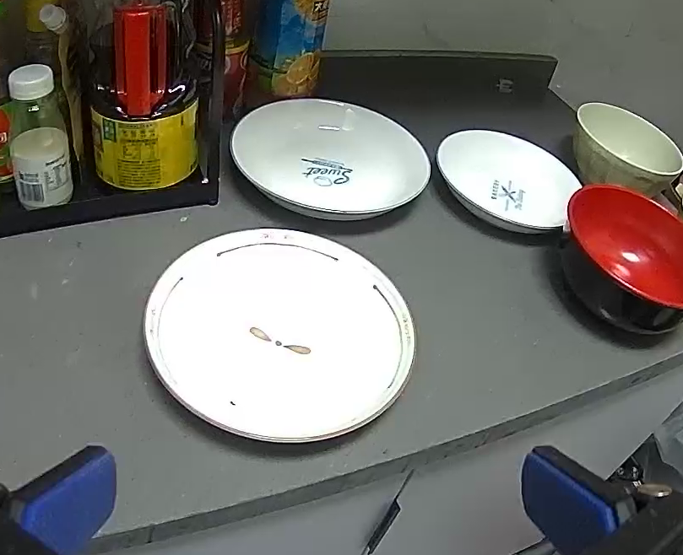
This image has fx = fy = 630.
From the lens, pixel (528, 303) is about 54.7 centimetres away.
From the lens, pixel (15, 444) is about 36.5 centimetres away.
From the lens, pixel (155, 377) is about 42.5 centimetres away.
From the lens, pixel (382, 547) is about 59.7 centimetres away.
